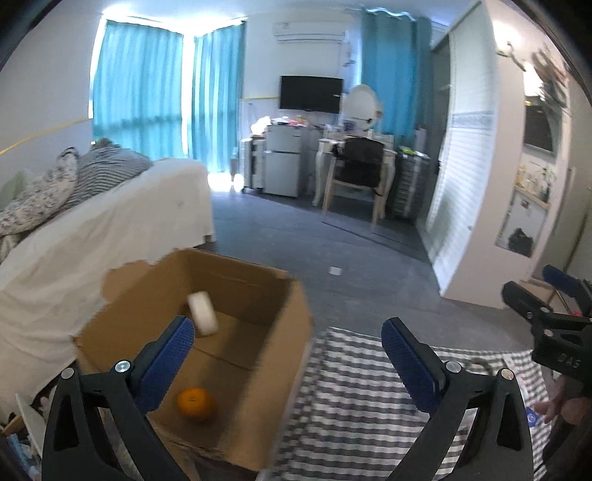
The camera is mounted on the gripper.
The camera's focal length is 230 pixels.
- Please identify which of the spot at pixel (260,79) and the spot at pixel (185,114) is nearest the camera.
- The nearer one is the spot at pixel (260,79).
- The spot at pixel (207,106) — depth?
- 2.64 m.
- Pick the nearer of the spot at pixel (96,283) and the spot at pixel (431,135).
- Pretty sure it's the spot at pixel (96,283).
